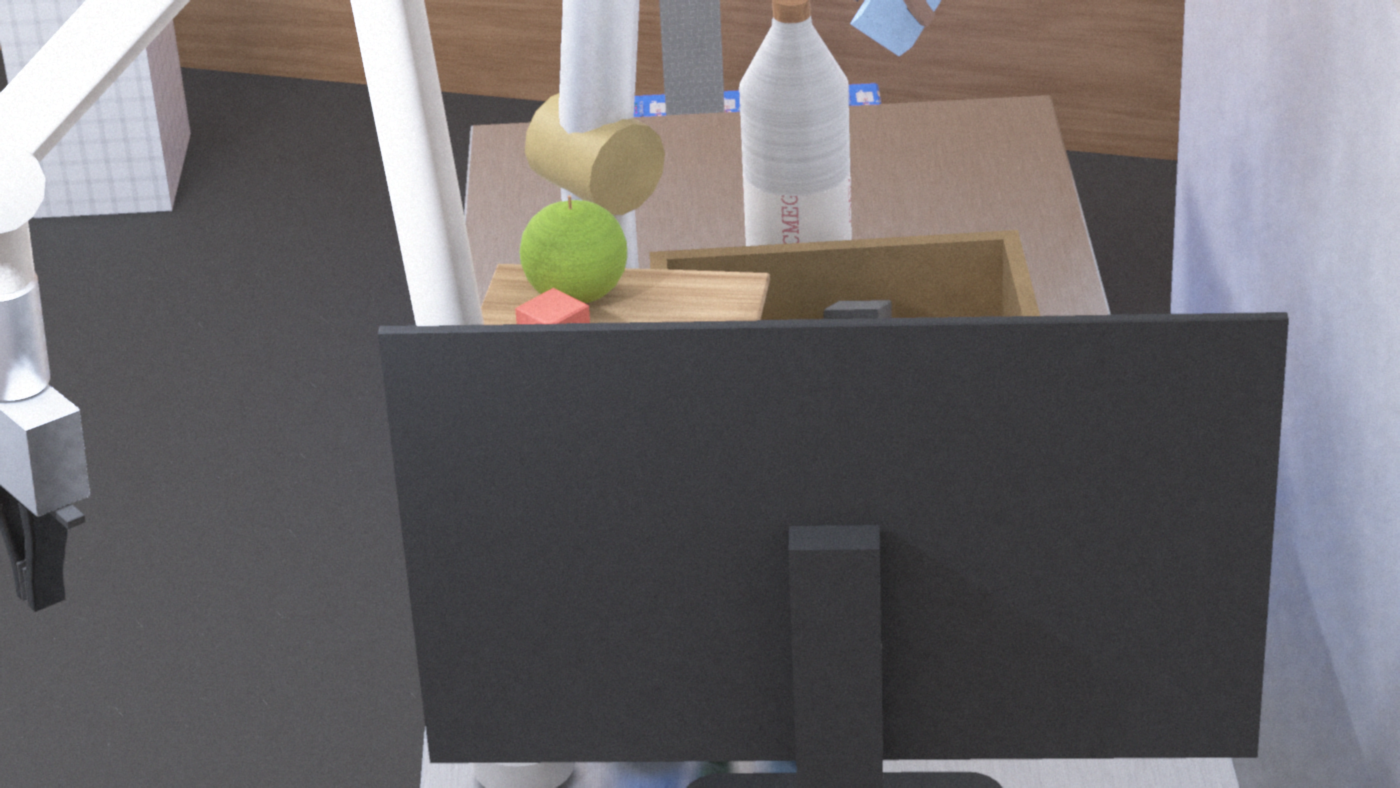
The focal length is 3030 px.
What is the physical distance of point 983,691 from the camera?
6.284ft

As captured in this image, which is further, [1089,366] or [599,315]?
[599,315]

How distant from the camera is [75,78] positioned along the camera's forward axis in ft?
5.505

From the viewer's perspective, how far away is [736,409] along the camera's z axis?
1.807m

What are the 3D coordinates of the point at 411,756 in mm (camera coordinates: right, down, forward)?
(-337, 424, 3535)

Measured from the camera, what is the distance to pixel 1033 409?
5.899 feet

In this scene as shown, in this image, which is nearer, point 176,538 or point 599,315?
point 599,315

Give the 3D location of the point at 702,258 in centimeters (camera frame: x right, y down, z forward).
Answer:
(0.2, -11.0, 244.5)

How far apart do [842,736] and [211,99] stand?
327.2 cm

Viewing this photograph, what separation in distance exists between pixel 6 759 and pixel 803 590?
195.5 cm

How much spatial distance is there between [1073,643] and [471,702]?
385mm

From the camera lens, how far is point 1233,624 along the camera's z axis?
1878 millimetres

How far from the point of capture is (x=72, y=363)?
14.113 ft

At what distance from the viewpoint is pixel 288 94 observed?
497.8 centimetres

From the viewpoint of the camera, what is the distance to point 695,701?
1930 millimetres

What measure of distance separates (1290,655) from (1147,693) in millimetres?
645

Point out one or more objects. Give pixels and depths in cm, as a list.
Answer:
- bottle (795,136): 242.1 cm
